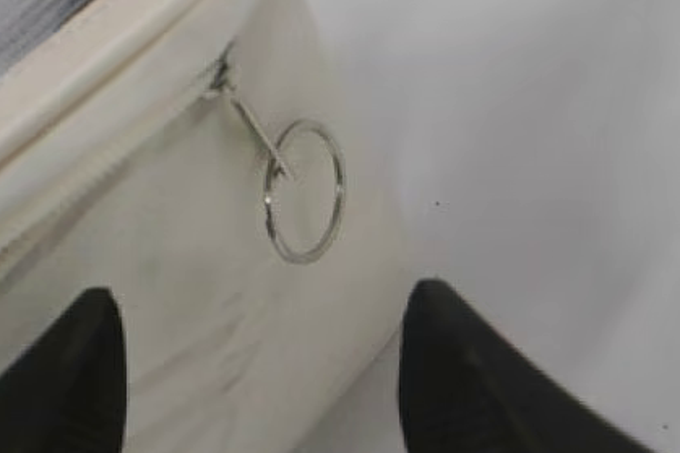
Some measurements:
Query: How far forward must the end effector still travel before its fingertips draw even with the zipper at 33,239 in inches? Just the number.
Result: 0.5
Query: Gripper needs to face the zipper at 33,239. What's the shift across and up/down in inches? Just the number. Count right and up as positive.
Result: (-1.4, 0.5)
